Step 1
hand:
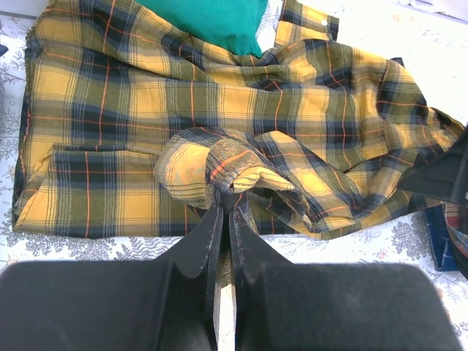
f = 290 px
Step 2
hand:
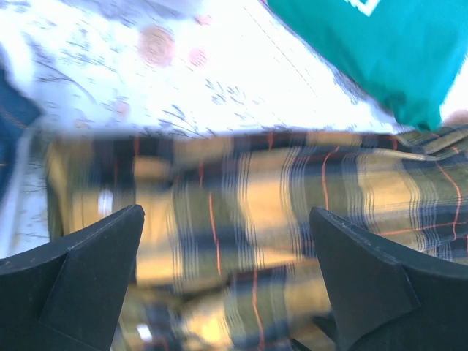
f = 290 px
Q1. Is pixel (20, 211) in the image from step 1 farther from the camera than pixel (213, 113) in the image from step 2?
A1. Yes

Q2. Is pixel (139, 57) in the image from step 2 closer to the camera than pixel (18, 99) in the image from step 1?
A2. Yes

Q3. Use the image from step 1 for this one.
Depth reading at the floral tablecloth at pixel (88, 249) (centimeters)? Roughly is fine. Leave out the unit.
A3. 39

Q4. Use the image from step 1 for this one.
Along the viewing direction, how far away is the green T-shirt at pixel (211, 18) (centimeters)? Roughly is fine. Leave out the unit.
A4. 43

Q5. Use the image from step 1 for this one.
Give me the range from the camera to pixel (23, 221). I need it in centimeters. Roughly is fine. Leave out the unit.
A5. 35

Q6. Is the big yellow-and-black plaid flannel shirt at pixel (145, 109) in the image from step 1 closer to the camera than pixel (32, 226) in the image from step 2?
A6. No

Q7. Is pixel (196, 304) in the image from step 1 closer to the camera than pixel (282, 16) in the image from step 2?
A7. Yes

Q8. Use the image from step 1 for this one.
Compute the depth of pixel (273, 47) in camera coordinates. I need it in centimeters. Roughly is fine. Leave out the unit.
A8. 51

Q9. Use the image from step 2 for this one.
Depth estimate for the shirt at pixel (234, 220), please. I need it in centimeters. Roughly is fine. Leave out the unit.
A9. 29

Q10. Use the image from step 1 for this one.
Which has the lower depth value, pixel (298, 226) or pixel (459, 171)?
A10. pixel (459, 171)

